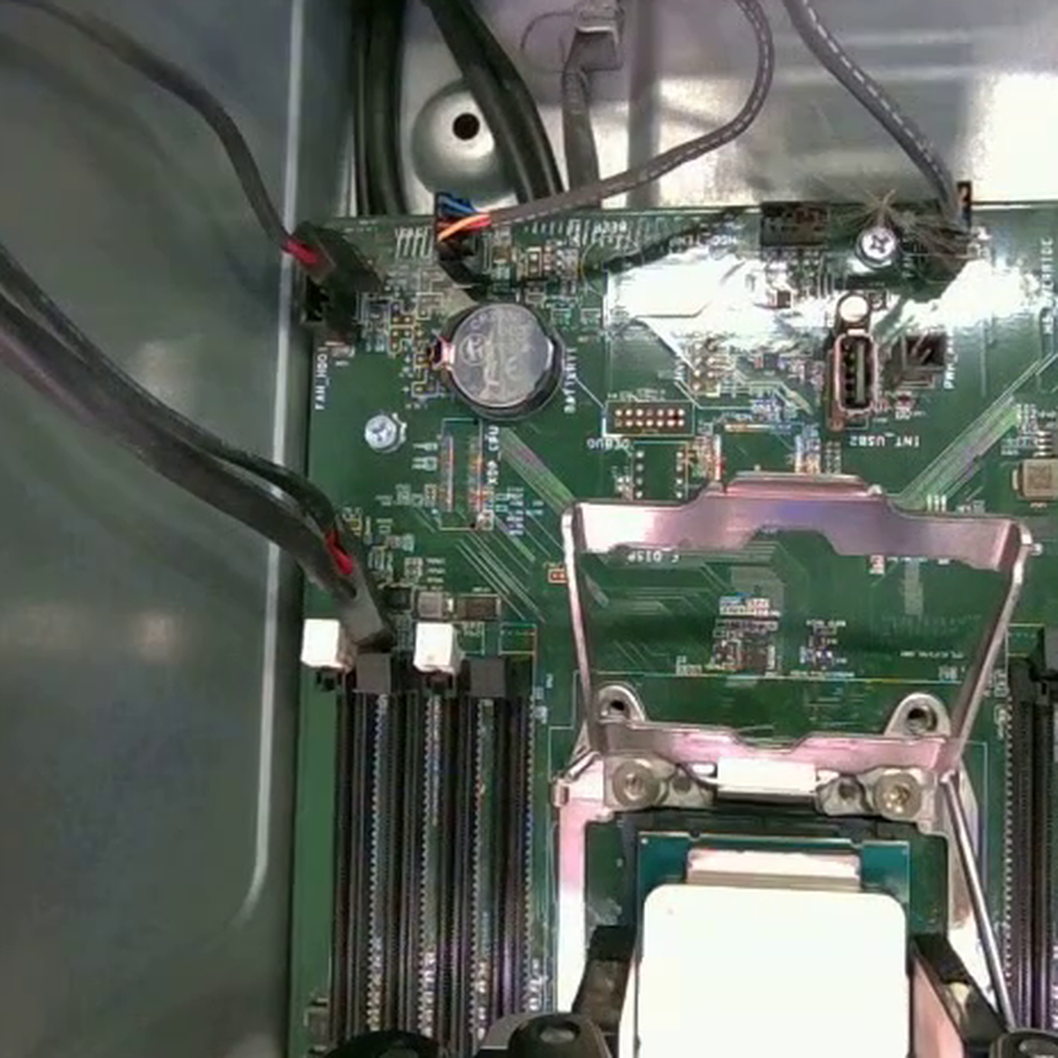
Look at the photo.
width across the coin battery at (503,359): 2.2 cm
